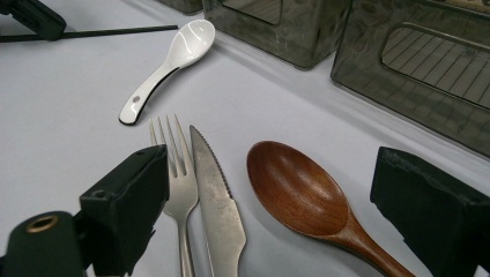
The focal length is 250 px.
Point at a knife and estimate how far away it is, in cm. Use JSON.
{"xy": [225, 233], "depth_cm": 13.4}
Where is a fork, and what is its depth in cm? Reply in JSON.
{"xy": [183, 201], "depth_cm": 14.7}
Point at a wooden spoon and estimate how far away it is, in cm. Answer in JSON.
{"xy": [299, 194], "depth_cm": 13.7}
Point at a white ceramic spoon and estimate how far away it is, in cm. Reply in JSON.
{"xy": [193, 42], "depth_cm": 24.2}
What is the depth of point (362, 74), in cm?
18.9
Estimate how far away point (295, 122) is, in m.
0.19
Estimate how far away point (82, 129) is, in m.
0.19
